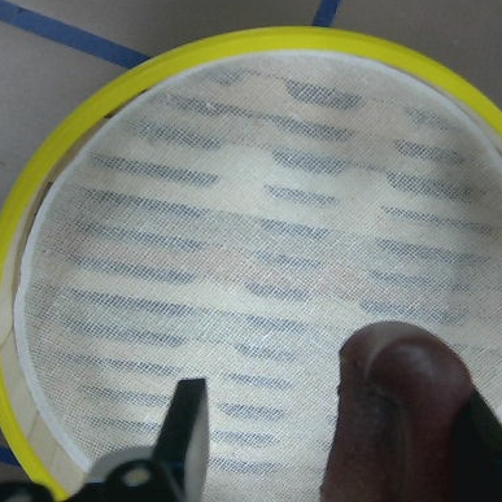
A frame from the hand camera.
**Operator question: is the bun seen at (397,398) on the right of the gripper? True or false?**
true

